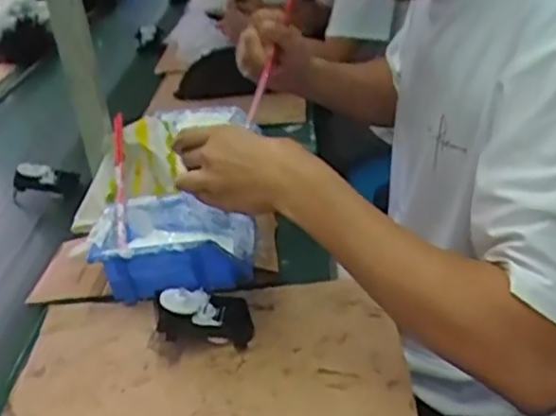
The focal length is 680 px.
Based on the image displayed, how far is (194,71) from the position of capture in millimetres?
1663

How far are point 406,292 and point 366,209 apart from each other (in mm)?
83

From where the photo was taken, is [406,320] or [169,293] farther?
[169,293]

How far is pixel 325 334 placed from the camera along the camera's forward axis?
28.77 inches

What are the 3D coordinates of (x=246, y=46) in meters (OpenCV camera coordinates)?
(-0.040, -0.204, 0.865)

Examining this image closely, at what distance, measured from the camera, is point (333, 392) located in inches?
25.83

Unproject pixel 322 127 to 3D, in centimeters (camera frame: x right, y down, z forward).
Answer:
(9.4, -17.1, 144.7)

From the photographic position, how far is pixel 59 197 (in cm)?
124.5

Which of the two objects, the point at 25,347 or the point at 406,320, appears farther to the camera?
the point at 25,347

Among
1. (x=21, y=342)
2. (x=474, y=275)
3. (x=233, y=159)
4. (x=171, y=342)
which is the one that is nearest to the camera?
(x=474, y=275)

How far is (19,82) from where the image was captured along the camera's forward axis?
2.218 metres

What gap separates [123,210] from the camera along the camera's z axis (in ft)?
2.976

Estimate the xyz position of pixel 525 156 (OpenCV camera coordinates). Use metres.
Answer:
(0.197, -0.041, 0.551)

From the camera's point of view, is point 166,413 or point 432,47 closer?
point 166,413

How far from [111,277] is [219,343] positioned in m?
0.173

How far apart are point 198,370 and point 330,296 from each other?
0.176 metres

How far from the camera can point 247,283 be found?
0.814 m

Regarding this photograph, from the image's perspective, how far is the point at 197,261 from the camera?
2.645ft

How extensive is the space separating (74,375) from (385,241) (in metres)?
0.374

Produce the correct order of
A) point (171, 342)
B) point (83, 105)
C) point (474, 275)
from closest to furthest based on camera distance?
point (474, 275) < point (171, 342) < point (83, 105)

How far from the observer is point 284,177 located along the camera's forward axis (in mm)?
617

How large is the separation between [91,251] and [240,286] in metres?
0.183

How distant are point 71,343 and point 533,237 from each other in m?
0.511
